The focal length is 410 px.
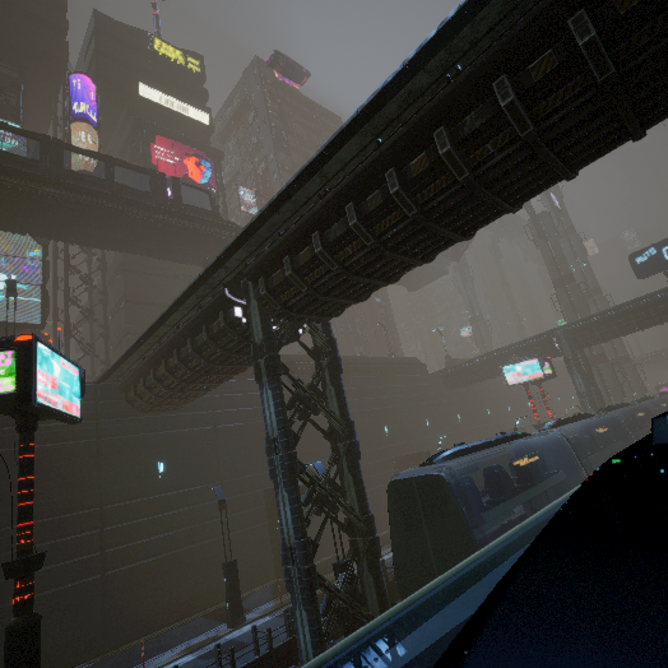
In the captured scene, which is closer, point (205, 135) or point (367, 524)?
point (367, 524)

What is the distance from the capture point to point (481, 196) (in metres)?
8.46

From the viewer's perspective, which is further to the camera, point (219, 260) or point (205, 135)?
point (205, 135)

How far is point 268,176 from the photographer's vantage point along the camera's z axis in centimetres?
5431

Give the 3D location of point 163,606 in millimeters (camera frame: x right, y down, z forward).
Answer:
(-8080, 13035, 20187)

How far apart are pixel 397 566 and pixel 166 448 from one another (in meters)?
16.4

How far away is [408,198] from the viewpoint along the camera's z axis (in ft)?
28.7

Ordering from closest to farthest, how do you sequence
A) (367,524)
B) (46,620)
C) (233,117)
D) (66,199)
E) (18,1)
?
(367,524), (46,620), (66,199), (18,1), (233,117)

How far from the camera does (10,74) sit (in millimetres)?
37325

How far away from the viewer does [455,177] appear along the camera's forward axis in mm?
8131

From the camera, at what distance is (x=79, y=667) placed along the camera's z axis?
56.6 ft

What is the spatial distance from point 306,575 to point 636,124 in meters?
12.6

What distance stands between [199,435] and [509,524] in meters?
17.3

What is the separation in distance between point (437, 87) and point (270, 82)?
2374 inches

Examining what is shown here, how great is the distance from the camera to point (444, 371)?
42.6 meters

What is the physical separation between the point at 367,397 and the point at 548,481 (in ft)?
72.7

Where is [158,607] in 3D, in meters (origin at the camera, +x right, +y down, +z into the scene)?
(-8.26, 12.99, 20.04)

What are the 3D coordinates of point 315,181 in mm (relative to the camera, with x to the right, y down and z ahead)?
(-428, -3804, 10199)

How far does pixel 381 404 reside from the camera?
114 ft

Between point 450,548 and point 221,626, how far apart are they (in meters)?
13.6

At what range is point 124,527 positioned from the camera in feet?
66.1

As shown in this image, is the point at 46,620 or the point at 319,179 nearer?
the point at 319,179

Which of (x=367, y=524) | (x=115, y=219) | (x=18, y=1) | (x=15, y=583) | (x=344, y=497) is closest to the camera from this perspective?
(x=15, y=583)
